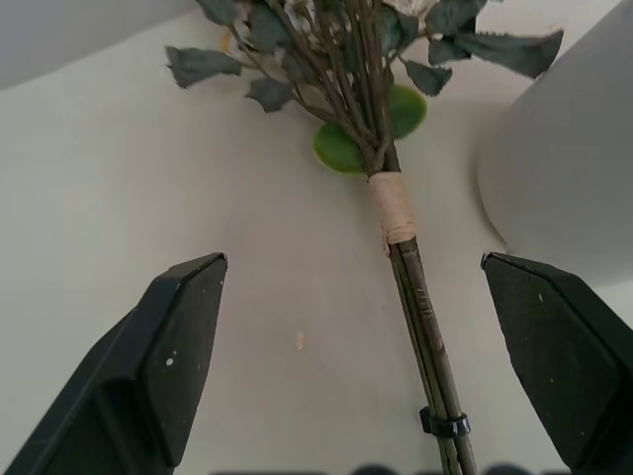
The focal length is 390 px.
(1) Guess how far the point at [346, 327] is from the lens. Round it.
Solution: 15cm
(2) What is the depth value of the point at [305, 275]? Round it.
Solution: 16cm
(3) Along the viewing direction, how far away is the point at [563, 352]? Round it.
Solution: 7cm
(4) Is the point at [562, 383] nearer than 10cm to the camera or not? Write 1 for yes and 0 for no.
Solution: 1
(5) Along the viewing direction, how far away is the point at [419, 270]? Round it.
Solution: 14cm
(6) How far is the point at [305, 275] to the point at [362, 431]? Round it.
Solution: 6cm
